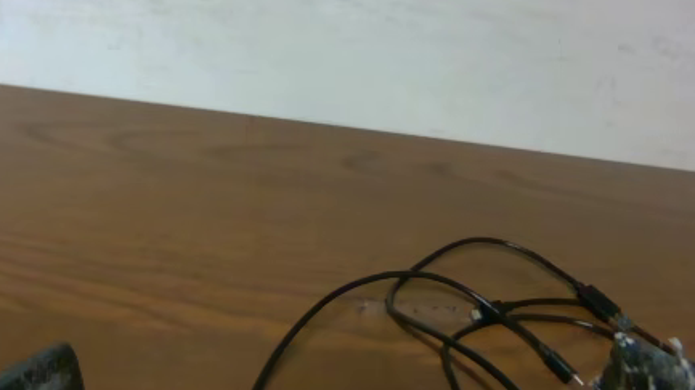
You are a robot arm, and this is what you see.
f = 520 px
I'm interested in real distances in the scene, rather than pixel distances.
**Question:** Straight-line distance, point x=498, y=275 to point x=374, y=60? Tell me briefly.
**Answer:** Straight line: 10.8 inches.

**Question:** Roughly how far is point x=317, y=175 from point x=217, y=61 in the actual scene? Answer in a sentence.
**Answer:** I get 7.2 inches.

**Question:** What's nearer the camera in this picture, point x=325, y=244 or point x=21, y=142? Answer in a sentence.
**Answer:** Point x=325, y=244 is nearer the lens.

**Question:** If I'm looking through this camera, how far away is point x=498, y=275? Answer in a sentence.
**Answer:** The camera is 15.7 inches from point x=498, y=275.

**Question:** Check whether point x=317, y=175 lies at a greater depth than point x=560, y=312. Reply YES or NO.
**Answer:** YES

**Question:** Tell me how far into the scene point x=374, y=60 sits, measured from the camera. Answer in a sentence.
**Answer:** It's about 22.1 inches away.

